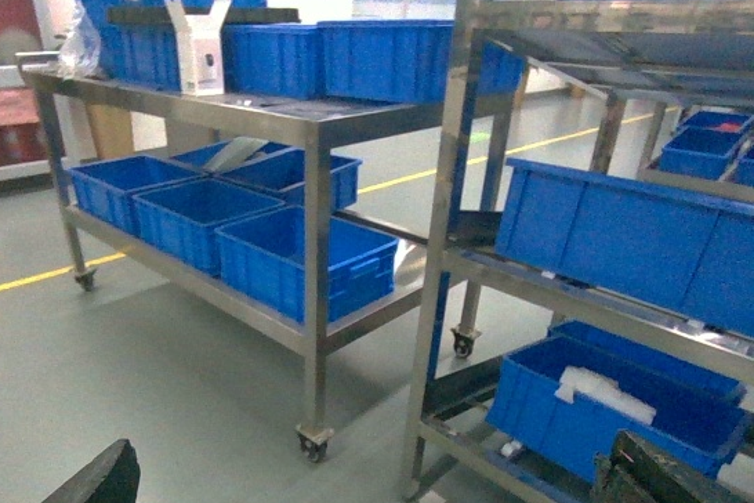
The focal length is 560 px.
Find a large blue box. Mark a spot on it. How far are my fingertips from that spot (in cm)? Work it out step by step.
Where the fingertips would meet: at (370, 460), depth ≈ 10.0 cm
Large blue box: at (669, 246), depth ≈ 82.2 cm
Ahead = object depth - fingertip depth = 82.2 - 10.0 = 72.2 cm
Right of the fingertips ≈ 50.7 cm
Down from the fingertips ≈ -15.3 cm
Distance = sqrt(ahead^2 + right^2 + down^2) = sqrt(72.2^2 + 50.7^2 + (-15.3)^2) = 89.5 cm
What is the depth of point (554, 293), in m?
0.91
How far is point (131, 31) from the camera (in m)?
1.69
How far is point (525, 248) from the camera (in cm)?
98.4
